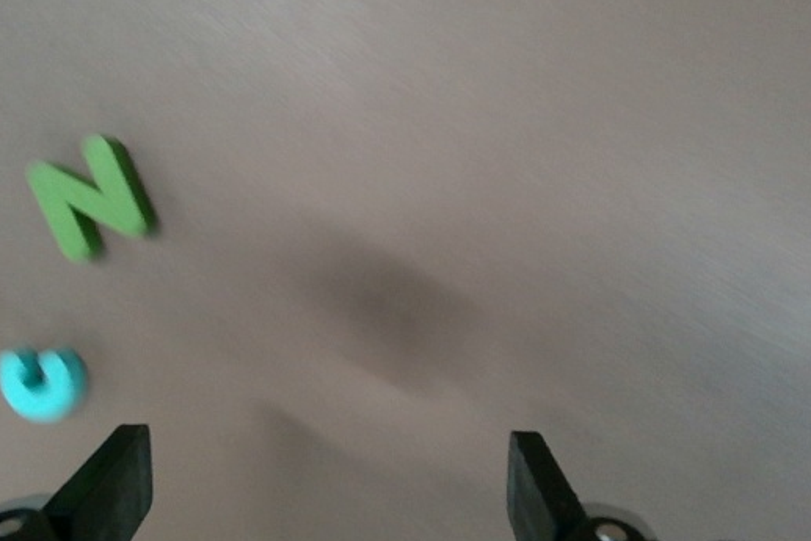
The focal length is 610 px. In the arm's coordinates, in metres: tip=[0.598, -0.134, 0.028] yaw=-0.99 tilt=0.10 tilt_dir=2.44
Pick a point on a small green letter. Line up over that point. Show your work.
Small green letter: at (72, 203)
Going straight down, the gripper lands at: (345, 412)
Error right in the image ≈ -0.083 m
Error up in the image ≈ 0.069 m
Image right, in the arm's axes = (cos(yaw), sin(yaw)) = (cos(-0.99), sin(-0.99)) = (0.549, -0.836)
Image up, in the arm's axes = (-sin(yaw), cos(yaw)) = (0.836, 0.549)
Move = error right · image right + error up · image up = -0.083 · (0.549, -0.836) + 0.069 · (0.836, 0.549) = (0.012, 0.107) m
Goal = tip + move = (0.598, -0.134) + (0.012, 0.107) = (0.610, -0.027) m
Length of the move = √(0.012² + 0.107²) = 0.108 m
Lined up before the move (within 0.02 m)? 0.108 ≥ 0.02, so no
